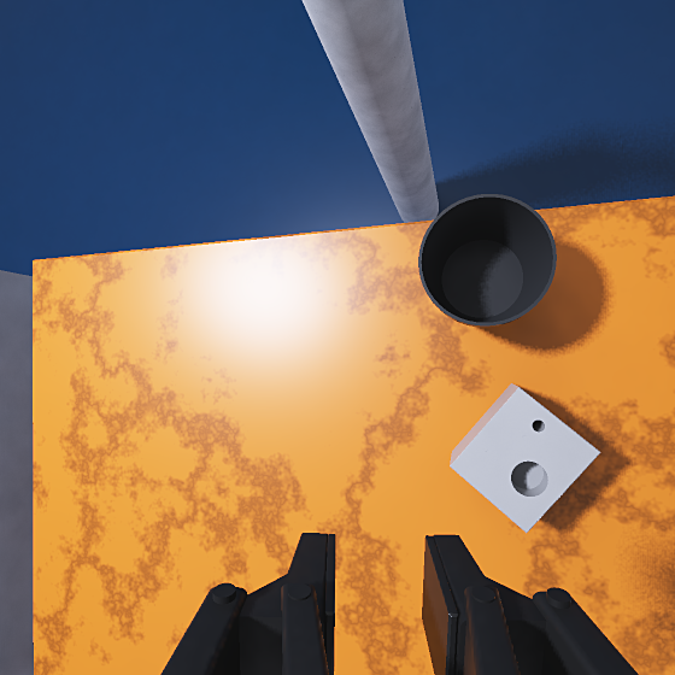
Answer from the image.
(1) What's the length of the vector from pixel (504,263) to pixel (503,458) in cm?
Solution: around 13.6 cm
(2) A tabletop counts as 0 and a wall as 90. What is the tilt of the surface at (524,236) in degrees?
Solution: around 82°
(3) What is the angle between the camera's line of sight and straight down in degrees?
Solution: around 14°
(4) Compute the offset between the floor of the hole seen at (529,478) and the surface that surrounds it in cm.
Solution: around 1.9 cm
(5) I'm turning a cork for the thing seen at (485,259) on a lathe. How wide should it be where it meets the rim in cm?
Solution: around 7.3 cm
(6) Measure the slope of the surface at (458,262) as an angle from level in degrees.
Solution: around 0°
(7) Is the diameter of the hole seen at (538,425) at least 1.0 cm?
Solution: no
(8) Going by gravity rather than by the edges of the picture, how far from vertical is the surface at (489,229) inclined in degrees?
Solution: around 11°
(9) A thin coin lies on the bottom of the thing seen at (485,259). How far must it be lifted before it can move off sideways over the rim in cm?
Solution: around 7.1 cm
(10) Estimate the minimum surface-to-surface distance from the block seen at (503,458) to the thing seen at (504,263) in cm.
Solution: around 3.8 cm
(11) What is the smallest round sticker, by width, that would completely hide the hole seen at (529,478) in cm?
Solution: around 2.1 cm
